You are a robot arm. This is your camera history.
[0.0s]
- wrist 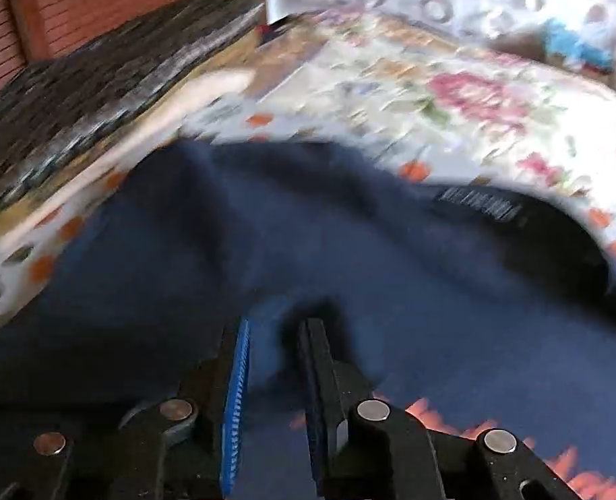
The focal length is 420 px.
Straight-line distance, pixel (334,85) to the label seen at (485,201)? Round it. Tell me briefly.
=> Somewhere around 69 cm.
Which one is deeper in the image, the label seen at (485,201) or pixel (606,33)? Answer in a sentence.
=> That would be pixel (606,33).
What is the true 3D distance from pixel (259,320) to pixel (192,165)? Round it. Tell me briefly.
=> About 10 cm.
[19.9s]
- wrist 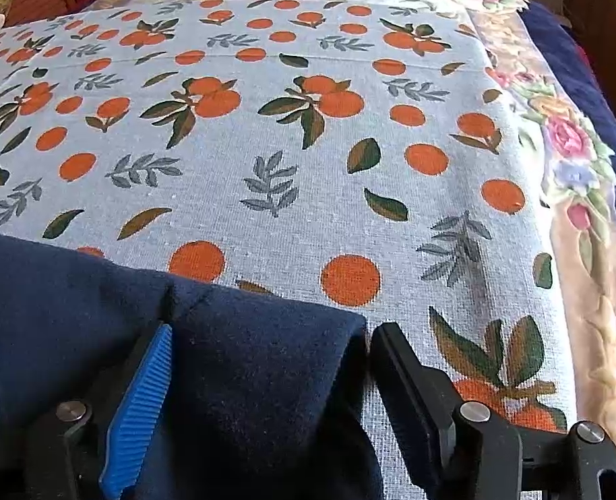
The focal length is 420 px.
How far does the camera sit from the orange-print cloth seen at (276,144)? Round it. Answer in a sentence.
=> I'd estimate 17 cm.
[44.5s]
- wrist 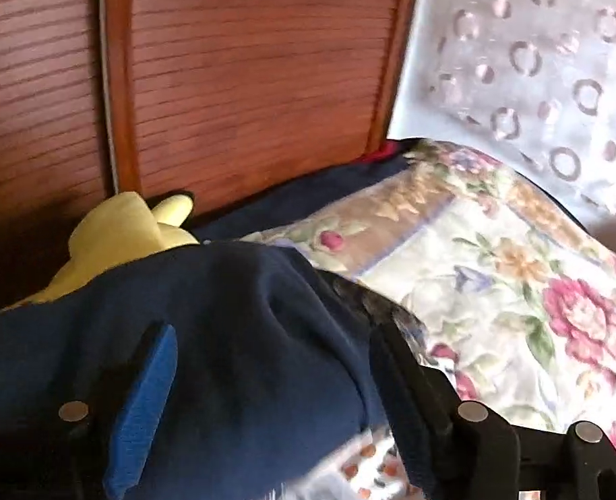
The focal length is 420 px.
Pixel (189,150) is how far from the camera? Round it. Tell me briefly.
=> Approximately 66 cm.
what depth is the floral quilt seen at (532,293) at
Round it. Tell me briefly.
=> Close to 73 cm.
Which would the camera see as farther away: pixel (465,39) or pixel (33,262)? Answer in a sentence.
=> Pixel (465,39) is deeper.
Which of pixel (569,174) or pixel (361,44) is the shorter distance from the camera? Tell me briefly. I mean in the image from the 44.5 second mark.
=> Should be pixel (361,44).
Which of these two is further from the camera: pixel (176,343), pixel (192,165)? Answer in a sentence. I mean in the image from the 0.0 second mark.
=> Pixel (192,165) is the more distant one.
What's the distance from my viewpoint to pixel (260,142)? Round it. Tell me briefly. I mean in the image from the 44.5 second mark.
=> 77 cm or so.
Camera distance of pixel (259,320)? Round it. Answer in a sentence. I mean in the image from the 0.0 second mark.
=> It's roughly 17 cm from the lens.
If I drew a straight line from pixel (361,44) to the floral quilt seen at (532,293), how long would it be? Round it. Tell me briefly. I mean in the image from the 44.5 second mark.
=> ~60 cm
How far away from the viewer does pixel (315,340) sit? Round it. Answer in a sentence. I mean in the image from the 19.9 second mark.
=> It's 10 cm away.
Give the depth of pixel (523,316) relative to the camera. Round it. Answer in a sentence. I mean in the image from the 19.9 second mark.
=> It's about 12 cm away.
